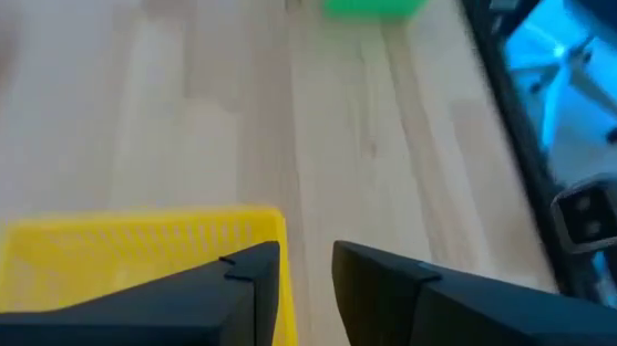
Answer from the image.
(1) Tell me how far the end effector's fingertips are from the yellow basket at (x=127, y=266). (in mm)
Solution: 181
